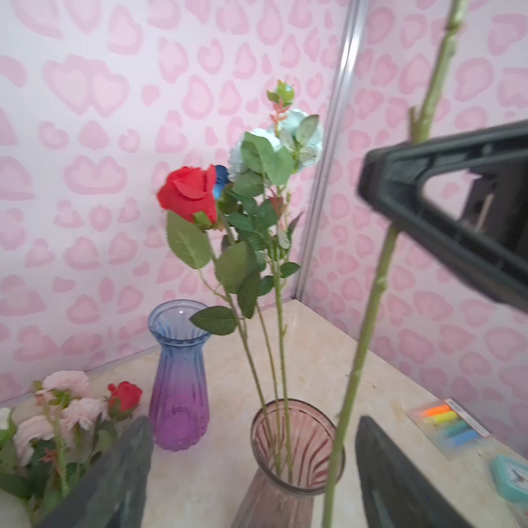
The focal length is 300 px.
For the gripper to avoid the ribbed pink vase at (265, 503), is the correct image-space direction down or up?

up

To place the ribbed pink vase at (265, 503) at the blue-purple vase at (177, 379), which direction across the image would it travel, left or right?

left

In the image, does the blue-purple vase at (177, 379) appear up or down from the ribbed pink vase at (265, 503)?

up

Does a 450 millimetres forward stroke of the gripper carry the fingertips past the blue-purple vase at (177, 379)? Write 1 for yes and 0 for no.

1

